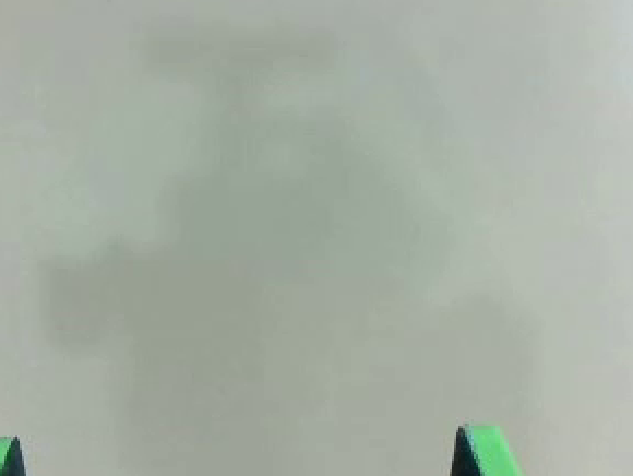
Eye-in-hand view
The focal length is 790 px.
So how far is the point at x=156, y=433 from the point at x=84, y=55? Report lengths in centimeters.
16.8 centimetres

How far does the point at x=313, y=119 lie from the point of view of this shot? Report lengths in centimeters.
33.9 centimetres

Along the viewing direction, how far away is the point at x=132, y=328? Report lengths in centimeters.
33.3 centimetres

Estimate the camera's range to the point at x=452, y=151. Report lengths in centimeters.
35.7 centimetres

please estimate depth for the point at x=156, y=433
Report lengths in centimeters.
34.2 centimetres

